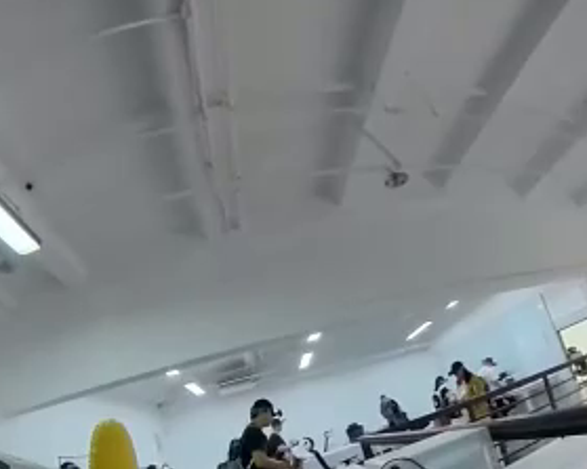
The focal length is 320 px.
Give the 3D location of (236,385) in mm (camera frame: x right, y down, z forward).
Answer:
(-986, 2375, 4727)

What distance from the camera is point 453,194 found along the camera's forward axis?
3.918 metres

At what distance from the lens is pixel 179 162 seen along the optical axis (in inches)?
104.73

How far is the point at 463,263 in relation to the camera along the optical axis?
10.962ft

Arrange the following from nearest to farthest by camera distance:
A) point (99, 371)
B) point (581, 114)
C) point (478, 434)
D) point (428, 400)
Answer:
point (478, 434)
point (99, 371)
point (581, 114)
point (428, 400)

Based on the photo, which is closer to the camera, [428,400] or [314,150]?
[314,150]

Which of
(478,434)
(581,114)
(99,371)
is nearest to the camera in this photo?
(478,434)

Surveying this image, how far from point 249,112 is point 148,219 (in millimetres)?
1306

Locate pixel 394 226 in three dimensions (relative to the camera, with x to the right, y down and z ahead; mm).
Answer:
(1100, -129, 3516)

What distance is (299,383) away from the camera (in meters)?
4.654

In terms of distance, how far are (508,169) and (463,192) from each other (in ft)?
2.065

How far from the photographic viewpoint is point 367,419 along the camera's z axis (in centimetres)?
431.9

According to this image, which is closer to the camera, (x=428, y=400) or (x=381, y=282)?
(x=381, y=282)

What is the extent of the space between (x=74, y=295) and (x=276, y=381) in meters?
3.165

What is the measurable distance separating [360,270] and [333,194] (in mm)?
872

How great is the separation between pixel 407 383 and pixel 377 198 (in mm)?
3073

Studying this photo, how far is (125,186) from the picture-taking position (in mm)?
2624

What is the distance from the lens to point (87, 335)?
104.53 inches

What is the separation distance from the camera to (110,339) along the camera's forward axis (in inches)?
104.20

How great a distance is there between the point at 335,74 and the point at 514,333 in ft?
15.425

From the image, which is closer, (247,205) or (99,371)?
(99,371)

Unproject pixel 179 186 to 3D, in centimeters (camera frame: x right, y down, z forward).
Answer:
(-96.4, -44.2, 283.8)

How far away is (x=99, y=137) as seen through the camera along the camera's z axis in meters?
2.242
